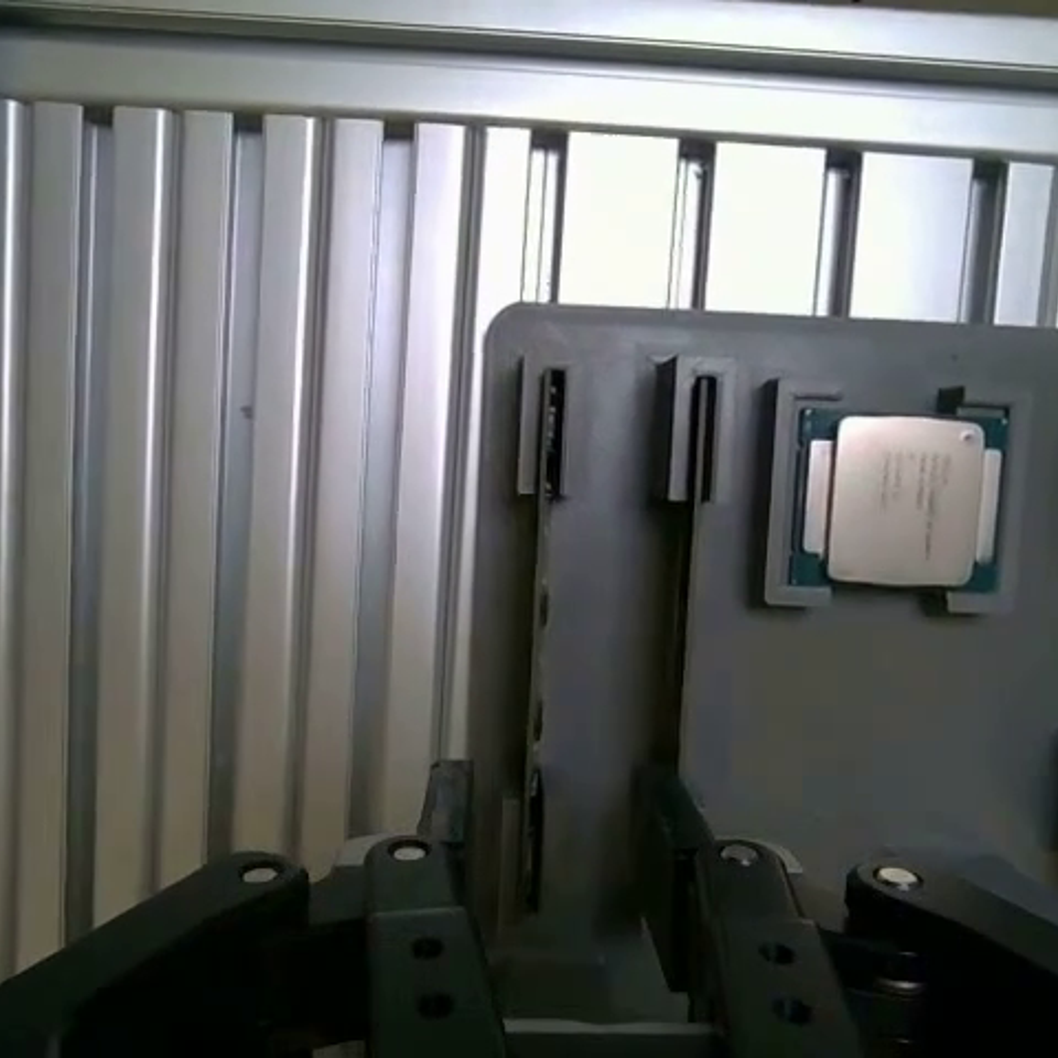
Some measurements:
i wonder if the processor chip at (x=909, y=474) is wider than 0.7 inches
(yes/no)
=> Yes.
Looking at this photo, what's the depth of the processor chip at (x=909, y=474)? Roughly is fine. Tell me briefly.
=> Somewhere near 8 inches.
